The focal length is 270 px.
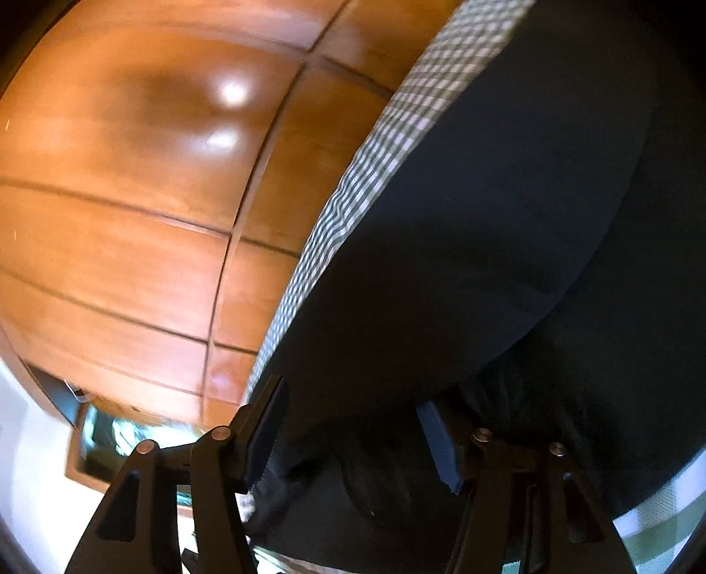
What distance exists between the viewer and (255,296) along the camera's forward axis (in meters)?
0.654

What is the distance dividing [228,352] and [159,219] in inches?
18.00

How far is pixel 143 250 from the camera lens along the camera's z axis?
19.91 inches

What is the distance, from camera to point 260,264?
1.954 feet

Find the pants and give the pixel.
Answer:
(507, 247)

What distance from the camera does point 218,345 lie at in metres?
0.749

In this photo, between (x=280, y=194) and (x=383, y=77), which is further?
(x=280, y=194)

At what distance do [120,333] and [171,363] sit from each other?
0.696 ft

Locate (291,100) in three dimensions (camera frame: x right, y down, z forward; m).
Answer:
(-0.106, -0.367, 0.374)

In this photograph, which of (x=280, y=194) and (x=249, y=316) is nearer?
(x=280, y=194)

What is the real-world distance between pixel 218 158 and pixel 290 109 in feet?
0.546

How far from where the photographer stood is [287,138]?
1.381 ft

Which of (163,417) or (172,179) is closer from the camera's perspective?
(172,179)

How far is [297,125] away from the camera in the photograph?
1.336 feet

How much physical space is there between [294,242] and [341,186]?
0.598 feet

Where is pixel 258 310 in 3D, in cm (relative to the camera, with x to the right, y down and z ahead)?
(-24.2, 0.8, 68.7)

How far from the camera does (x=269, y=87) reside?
34.8cm

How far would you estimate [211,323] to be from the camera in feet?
2.265
